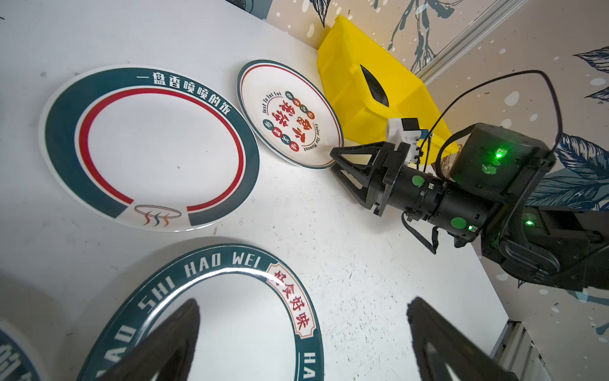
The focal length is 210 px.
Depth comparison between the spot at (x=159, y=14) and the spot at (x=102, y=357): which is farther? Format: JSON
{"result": "spot at (x=159, y=14)"}

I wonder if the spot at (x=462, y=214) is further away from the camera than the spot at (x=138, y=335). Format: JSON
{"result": true}

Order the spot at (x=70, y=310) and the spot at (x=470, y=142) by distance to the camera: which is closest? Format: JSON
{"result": "spot at (x=70, y=310)"}

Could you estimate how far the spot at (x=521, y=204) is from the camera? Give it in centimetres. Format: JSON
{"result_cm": 22}

